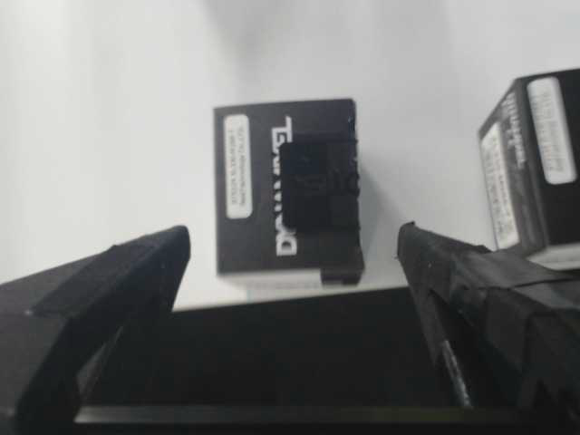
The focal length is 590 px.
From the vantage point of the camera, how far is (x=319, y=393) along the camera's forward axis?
245 mm

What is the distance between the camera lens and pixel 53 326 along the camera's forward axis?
0.271 ft

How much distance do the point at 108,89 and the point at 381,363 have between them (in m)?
0.168

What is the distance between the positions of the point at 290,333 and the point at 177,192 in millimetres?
77

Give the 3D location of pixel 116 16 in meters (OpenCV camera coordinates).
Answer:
(-0.078, -0.095, 0.267)

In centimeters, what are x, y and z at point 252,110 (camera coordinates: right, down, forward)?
(-1.2, -3.9, 19.9)

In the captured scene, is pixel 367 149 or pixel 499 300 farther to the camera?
pixel 367 149

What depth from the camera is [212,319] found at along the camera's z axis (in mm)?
253

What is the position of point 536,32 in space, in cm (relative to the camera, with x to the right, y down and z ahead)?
(10.4, -8.2, 24.8)

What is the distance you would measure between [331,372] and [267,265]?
0.077 m

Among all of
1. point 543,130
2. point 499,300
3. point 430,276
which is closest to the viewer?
point 499,300

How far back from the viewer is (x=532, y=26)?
0.815 ft

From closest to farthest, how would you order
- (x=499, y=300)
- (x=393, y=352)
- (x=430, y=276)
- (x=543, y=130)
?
(x=499, y=300) → (x=430, y=276) → (x=543, y=130) → (x=393, y=352)

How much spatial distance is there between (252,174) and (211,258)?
0.065 metres

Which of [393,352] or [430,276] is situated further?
[393,352]

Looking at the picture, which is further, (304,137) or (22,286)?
(304,137)

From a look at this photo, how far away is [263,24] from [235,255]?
119mm

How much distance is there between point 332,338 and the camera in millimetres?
247

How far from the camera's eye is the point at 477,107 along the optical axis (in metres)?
0.247

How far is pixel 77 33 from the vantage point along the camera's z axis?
0.878 ft

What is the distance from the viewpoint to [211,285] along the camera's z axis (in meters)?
0.248

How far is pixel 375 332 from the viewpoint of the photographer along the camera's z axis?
0.246m

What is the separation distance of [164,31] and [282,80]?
5.9 centimetres
